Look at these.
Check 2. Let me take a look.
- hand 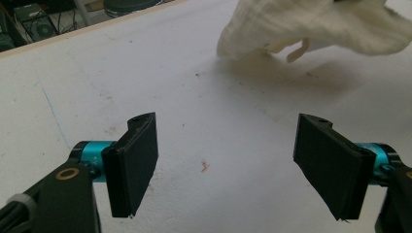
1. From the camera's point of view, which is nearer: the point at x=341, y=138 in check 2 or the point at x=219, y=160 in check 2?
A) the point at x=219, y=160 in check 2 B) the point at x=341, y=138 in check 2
B
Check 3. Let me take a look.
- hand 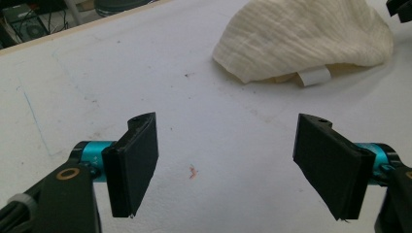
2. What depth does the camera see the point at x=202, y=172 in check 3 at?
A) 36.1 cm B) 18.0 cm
B
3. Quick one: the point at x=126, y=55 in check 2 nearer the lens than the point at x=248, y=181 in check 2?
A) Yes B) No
B
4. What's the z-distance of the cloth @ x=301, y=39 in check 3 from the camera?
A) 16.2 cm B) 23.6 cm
B
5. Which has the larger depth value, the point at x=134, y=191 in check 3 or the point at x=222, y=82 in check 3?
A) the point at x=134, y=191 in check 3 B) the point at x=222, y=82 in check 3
B
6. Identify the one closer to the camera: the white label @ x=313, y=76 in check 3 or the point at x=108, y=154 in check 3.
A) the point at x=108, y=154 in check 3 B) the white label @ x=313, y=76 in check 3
A
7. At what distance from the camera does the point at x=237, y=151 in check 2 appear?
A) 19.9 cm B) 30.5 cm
A
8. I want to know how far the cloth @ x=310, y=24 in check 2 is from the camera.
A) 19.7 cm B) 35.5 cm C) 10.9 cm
A
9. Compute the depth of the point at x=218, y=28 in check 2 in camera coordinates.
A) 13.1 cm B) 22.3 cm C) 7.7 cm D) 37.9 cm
D
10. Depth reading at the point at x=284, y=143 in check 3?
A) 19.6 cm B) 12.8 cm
A
